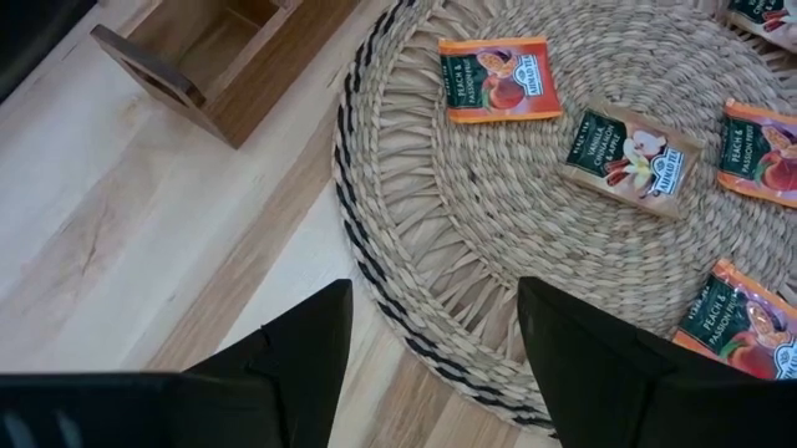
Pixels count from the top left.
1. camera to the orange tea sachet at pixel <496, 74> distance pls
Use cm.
about 26.9 centimeters
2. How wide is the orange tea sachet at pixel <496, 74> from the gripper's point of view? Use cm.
about 7.3 centimeters
